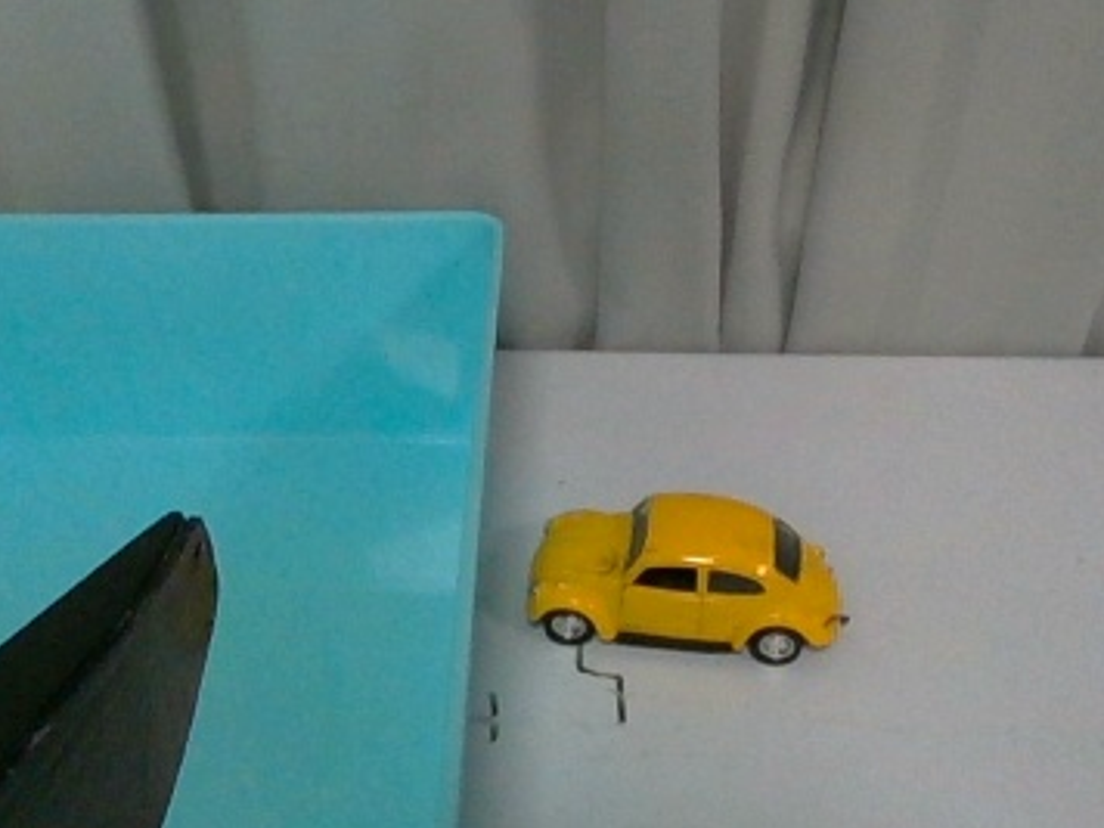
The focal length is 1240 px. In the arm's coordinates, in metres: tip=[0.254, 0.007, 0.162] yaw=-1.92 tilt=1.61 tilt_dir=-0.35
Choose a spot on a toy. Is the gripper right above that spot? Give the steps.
Toy: at (693, 575)
Spot straight below the gripper: below the image
Offset right in the image: about 0.031 m
Offset up in the image: about 0.222 m
Image right, in the arm's axes = (cos(yaw), sin(yaw)) = (cos(-1.92), sin(-1.92)) = (-0.342, -0.940)
Image up, in the arm's axes = (-sin(yaw), cos(yaw)) = (0.940, -0.342)
Move = offset right * image right + offset up * image up = 0.031 * (-0.342, -0.940) + 0.222 * (0.940, -0.342) = (0.198, -0.105) m
Target = tip + move = (0.254, 0.007) + (0.198, -0.105) = (0.452, -0.098) m
Distance to move = sqrt(0.198^2 + (-0.105)^2) = 0.224 m
Lined up (within 0.02 m)? 0.224 >= 0.02, so no
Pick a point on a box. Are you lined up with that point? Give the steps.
Box: at (29, 528)
Spot straight below the gripper: below the image
Offset right in the image: about -0.210 m
Offset up in the image: about 0.282 m
Image right, in the arm's axes = (cos(yaw), sin(yaw)) = (cos(-1.92), sin(-1.92)) = (-0.342, -0.940)
Image up, in the arm's axes = (-sin(yaw), cos(yaw)) = (0.940, -0.342)
Move = offset right * image right + offset up * image up = -0.210 * (-0.342, -0.940) + 0.282 * (0.940, -0.342) = (0.337, 0.101) m
Target = tip + move = (0.254, 0.007) + (0.337, 0.101) = (0.591, 0.108) m
Distance to move = sqrt(0.337^2 + 0.101^2) = 0.352 m
Lined up (within 0.02 m)? 0.352 >= 0.02, so no
